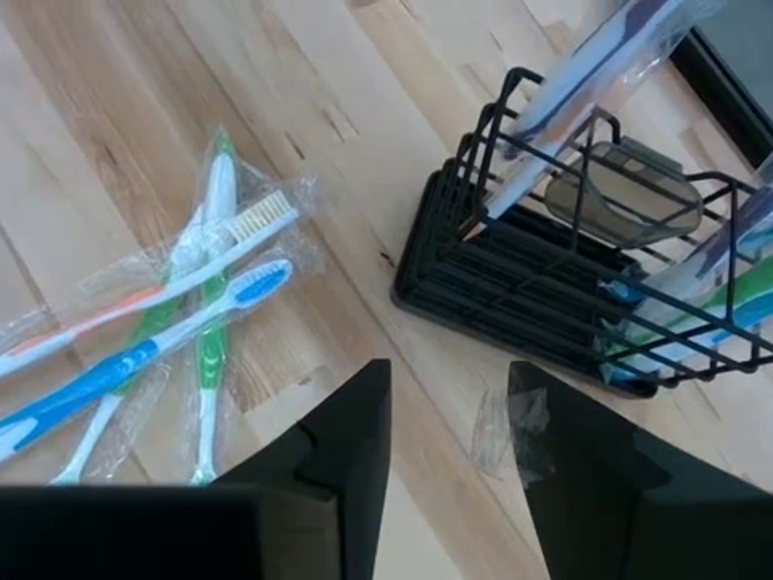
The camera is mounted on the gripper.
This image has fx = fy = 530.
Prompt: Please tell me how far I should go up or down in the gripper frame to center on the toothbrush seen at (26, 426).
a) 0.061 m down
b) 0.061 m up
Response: a)

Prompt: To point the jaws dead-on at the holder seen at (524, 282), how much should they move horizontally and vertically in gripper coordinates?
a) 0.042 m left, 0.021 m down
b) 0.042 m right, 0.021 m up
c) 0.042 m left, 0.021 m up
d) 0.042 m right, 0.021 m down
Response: d)

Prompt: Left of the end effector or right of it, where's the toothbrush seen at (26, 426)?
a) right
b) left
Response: b)

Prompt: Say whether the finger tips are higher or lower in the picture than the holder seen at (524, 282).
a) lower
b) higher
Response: a)

